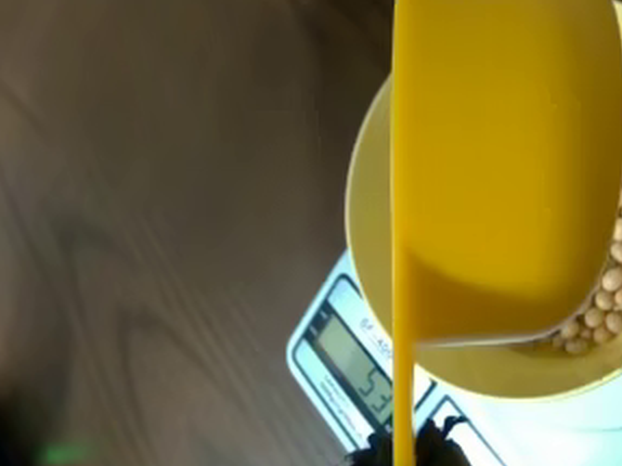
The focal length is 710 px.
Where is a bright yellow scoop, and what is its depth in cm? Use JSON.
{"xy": [508, 105], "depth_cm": 9.0}
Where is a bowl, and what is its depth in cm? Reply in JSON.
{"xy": [512, 371], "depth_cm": 21.8}
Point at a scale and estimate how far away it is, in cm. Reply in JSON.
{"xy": [571, 454], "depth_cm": 24.6}
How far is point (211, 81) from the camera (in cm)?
40.8
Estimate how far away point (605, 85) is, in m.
0.09
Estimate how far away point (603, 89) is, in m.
0.09
